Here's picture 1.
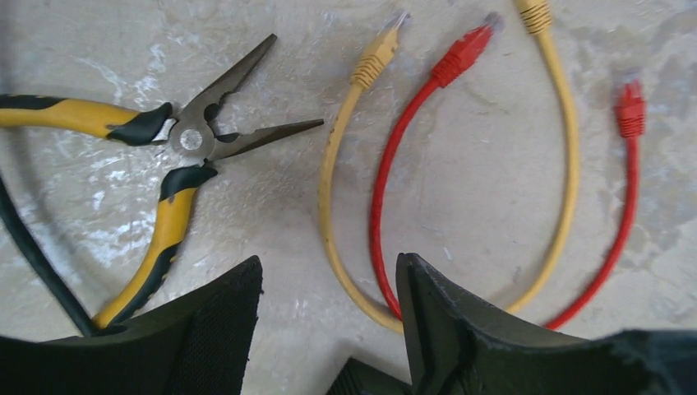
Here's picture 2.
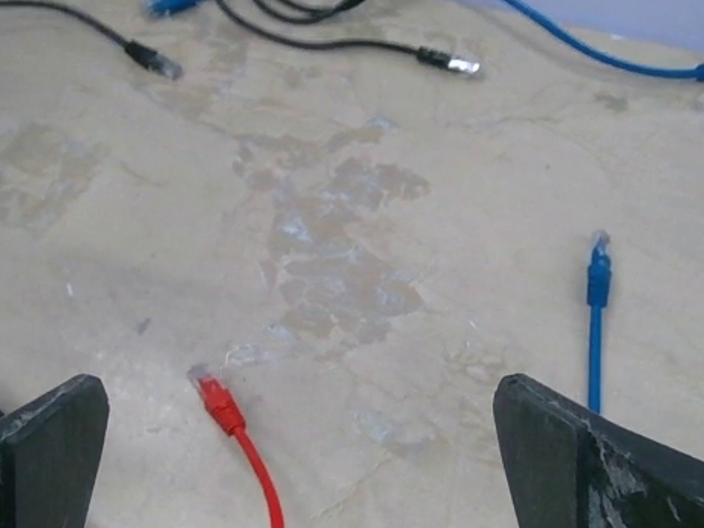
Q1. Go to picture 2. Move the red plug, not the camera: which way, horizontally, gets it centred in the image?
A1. Right

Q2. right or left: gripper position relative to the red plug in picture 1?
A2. Left

